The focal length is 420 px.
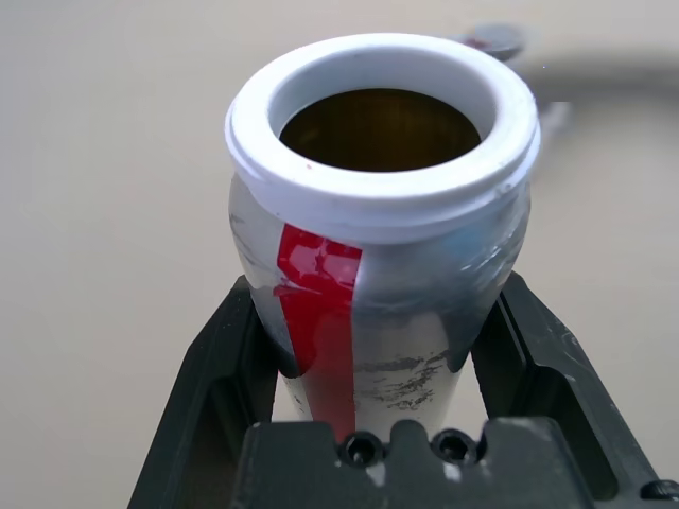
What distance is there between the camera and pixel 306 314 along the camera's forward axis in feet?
0.237

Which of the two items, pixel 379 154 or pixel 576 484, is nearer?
pixel 576 484

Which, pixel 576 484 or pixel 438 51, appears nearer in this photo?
pixel 576 484

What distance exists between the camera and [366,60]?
0.078 metres

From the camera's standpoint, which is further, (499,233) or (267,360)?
(267,360)

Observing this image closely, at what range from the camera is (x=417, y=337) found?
0.244ft

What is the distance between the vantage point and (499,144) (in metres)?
0.061

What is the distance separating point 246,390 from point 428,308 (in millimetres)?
39

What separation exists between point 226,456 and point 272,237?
0.045 meters

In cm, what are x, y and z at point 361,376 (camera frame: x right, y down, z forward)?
(0.4, 2.4, 8.4)

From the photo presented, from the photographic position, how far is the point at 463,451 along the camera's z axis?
0.198ft

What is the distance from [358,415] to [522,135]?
6.9 cm

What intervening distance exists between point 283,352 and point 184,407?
23 mm

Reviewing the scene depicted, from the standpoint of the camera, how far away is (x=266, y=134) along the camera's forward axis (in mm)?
64

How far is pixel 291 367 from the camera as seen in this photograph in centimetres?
9.2

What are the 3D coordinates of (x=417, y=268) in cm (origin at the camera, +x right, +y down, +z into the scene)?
(1.1, 0.2, 6.3)

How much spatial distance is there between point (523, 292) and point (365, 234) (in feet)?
0.169

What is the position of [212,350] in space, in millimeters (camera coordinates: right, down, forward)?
(-26, 19, 84)

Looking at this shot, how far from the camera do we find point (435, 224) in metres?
0.058

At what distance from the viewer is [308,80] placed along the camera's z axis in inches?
3.05
